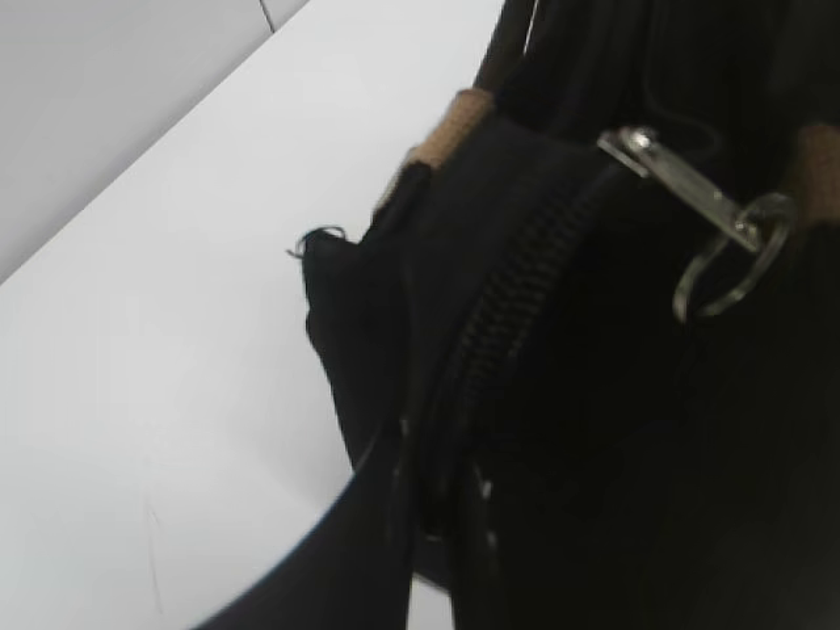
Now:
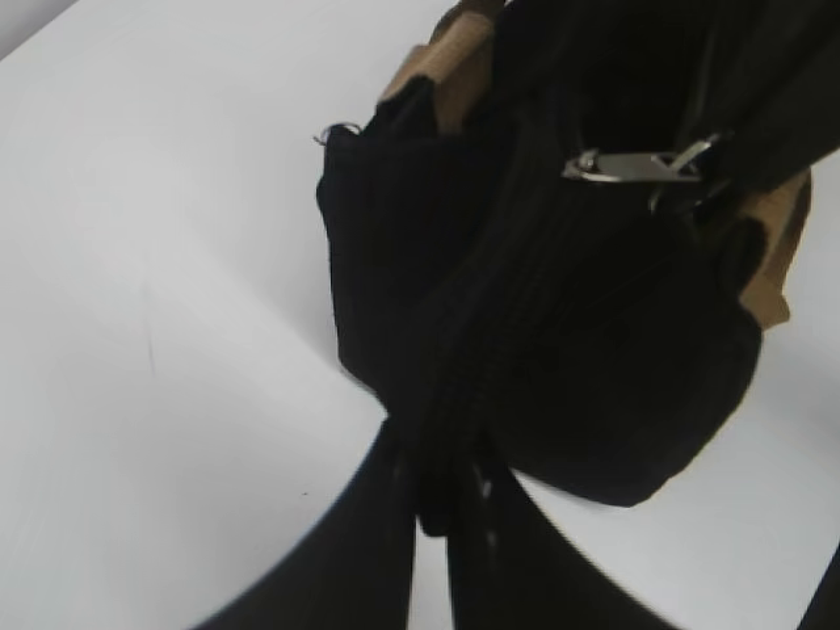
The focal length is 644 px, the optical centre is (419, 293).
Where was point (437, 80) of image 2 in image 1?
[434, 164]
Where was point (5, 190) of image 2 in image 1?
[23, 398]
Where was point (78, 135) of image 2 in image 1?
[97, 330]
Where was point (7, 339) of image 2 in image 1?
[15, 566]
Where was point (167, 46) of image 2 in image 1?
[186, 229]
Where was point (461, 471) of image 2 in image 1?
on the gripper
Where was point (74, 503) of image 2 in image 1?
out of view
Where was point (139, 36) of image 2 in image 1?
[159, 224]
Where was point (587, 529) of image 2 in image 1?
out of view
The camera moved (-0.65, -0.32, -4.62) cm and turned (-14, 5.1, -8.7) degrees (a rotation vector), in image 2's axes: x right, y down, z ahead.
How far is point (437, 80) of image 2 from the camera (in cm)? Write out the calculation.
In image 1: (434, 164)
Lens distortion: small
Without the rotation = (434, 164) rotated by (14, -5.1, 8.7) degrees = (409, -12)
Shift in y = -12 − 80 = -92 px
Pixels from centre = -12 − 293 = -305 px
Depth = (focal length × move down − pixels from centre × move ahead) ÷ shift = (644 × (-0.32) − (-305) × (-4.62)) ÷ (-92) = (-206.08 − 1409.1) ÷ (-92) = -1615.18 ÷ (-92) = 17.6 cm
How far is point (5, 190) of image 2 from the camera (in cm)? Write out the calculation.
In image 1: (23, 398)
Lens distortion: small
Without the rotation = (23, 398) rotated by (14, -5.1, 8.7) degrees = (-61, 172)
Shift in x = -61 − 5 = -66 px
Pixels from centre = -61 − 419 = -480 px
Depth = (focal length × move right − pixels from centre × move ahead) ÷ shift = (644 × (-0.65) − (-480) × (-4.62)) ÷ (-66) = (-418.6 − 2217.6) ÷ (-66) = -2636.2 ÷ (-66) = 39.9 cm
